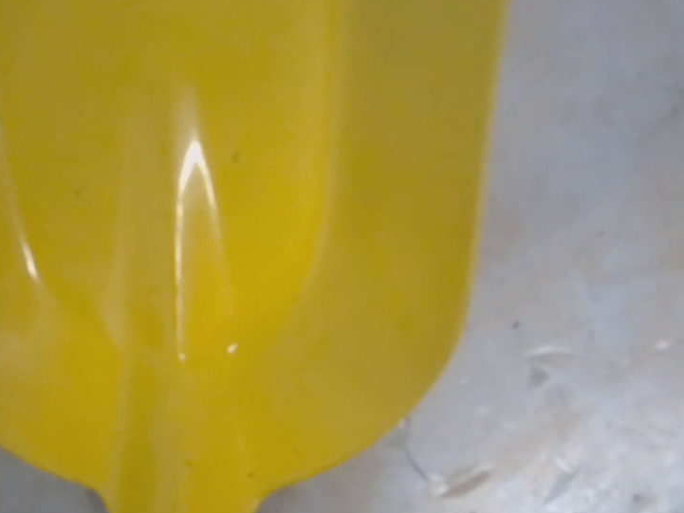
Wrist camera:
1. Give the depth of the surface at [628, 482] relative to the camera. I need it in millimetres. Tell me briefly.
Somewhere near 92 millimeters.
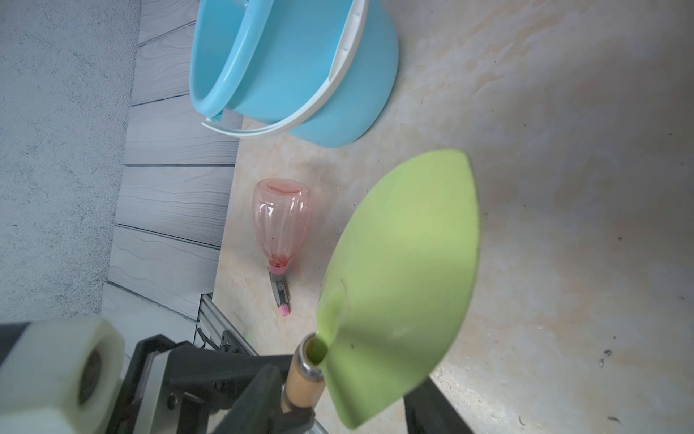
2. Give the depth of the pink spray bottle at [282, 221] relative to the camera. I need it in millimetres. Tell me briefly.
Somewhere near 328 millimeters.
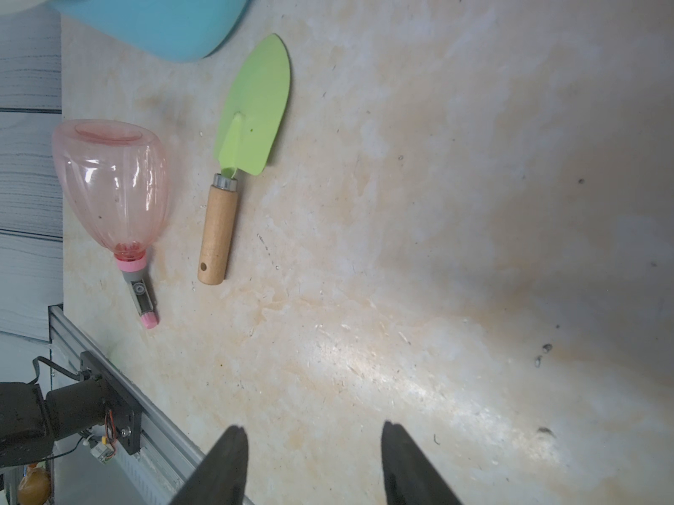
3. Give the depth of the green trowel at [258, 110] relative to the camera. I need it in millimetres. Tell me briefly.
Somewhere near 210 millimeters.
